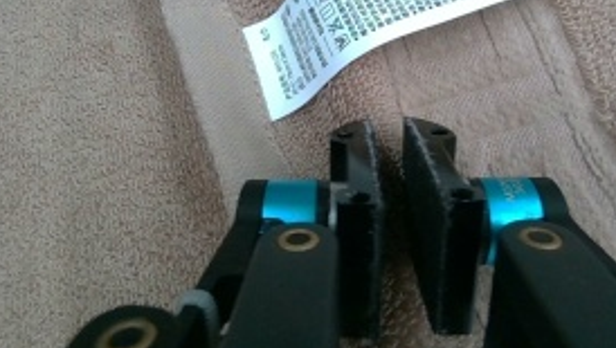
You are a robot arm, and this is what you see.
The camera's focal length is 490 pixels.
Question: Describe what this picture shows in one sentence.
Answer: A black gripper with shiny blue parts is positioned over brownish fabric that looks like a towel, with a white printed tag lying on it.

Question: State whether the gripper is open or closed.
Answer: The gripper is slightly open, with a narrow gap between its fingers.

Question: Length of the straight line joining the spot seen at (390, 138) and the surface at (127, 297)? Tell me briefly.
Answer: I get 2.6 inches.

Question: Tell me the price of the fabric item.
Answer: Can't tell from the photo.

